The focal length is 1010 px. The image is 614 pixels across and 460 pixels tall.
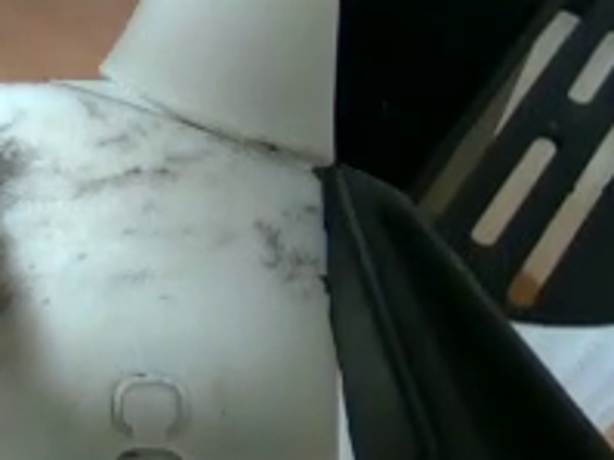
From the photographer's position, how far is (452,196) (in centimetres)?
28.4

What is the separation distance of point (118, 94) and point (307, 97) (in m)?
0.024

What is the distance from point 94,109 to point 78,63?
451mm

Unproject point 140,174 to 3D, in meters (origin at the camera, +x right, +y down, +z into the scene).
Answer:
(-0.021, -0.007, 0.126)

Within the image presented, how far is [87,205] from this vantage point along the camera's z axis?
12.3 centimetres

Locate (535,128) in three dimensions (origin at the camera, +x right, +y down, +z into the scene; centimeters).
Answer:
(6.0, -2.8, 30.0)

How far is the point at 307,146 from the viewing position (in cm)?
13.2

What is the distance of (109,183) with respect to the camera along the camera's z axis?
125 mm

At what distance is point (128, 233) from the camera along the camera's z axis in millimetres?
122

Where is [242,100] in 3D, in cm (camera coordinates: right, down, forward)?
(-0.9, -1.6, 12.9)

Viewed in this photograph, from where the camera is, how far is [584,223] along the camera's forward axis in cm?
28.5

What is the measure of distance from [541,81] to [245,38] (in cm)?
19.4

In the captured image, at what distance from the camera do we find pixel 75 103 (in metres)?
0.127

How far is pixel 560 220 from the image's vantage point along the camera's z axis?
0.936 feet

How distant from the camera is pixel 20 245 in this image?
12.1cm
